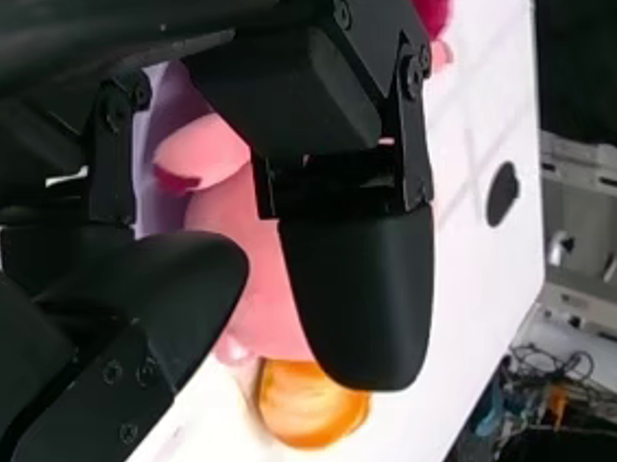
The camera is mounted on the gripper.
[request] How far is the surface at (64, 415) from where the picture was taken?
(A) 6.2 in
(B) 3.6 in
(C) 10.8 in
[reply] (B) 3.6 in
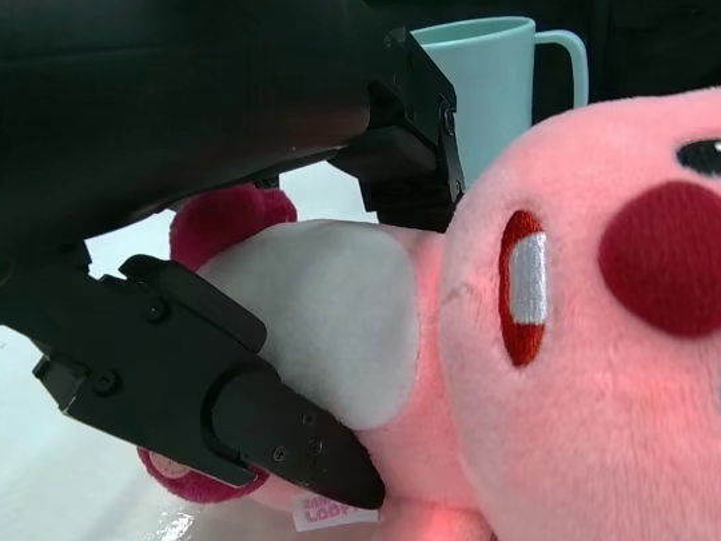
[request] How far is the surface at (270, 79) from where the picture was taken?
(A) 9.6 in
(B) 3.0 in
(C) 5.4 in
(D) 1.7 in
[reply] (B) 3.0 in
